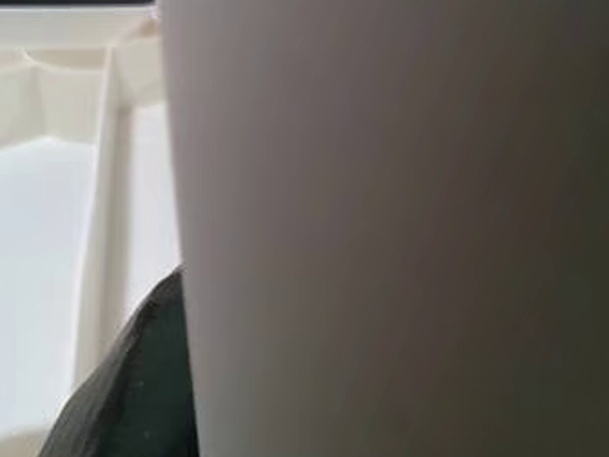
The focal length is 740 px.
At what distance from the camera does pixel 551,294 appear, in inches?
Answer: 1.9 inches.
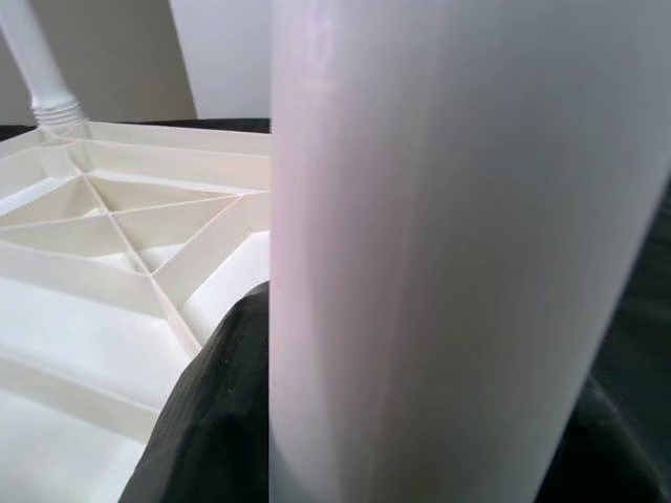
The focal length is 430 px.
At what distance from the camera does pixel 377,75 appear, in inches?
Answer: 1.9 inches.
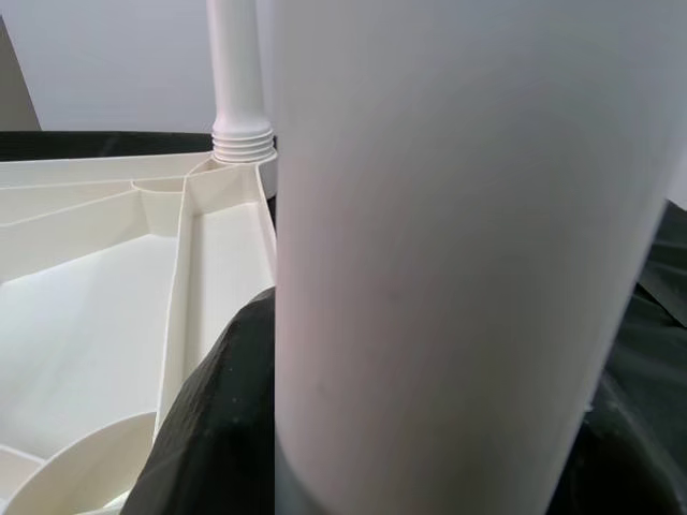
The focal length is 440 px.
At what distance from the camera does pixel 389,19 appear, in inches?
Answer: 1.6 inches.
